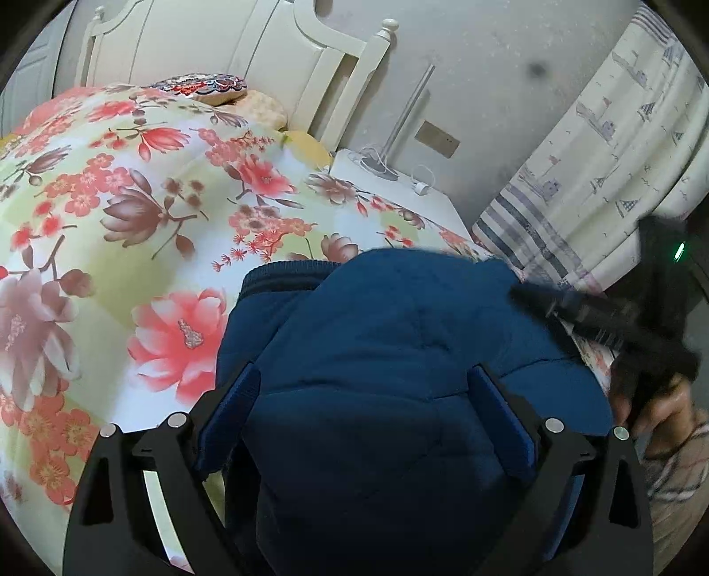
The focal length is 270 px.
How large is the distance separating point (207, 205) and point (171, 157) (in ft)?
0.211

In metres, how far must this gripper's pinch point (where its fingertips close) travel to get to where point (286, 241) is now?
0.154

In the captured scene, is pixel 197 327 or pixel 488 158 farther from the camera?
pixel 488 158

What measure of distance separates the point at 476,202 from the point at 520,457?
1.279m

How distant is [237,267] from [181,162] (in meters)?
0.121

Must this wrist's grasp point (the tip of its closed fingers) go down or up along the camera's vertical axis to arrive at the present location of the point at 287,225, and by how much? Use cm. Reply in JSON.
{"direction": "up", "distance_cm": 10.2}

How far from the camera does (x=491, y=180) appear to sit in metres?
1.049

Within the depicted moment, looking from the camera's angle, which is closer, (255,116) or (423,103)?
(255,116)

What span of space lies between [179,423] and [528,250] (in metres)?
1.029

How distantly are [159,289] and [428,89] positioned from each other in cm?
108.6

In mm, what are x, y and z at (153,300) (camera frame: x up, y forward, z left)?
(-4, 138, 129)

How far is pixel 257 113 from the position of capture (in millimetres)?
670

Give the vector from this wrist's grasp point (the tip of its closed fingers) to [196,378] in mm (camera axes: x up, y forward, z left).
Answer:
(-14, 2, 92)

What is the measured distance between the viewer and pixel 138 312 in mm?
127

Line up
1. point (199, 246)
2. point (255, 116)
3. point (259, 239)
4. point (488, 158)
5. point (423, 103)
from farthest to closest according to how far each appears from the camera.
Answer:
point (488, 158)
point (423, 103)
point (255, 116)
point (259, 239)
point (199, 246)

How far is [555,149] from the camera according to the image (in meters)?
0.673

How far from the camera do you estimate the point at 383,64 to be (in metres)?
0.737

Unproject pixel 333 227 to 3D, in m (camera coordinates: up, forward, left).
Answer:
(0.072, 0.291, 0.026)

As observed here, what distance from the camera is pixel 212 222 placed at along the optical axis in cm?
20.5

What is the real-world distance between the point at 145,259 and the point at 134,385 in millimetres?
83

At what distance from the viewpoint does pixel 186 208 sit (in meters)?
0.183

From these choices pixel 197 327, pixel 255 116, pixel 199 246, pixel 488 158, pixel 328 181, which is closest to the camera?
pixel 197 327

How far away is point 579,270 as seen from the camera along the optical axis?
0.535 metres

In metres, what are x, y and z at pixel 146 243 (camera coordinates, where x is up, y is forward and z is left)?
(0.035, 0.144, 0.144)

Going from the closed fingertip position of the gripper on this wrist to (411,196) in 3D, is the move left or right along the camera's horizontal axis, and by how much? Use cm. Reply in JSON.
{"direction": "right", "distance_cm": 18.9}

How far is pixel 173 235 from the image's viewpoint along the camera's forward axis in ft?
0.546

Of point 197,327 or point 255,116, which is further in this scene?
point 255,116
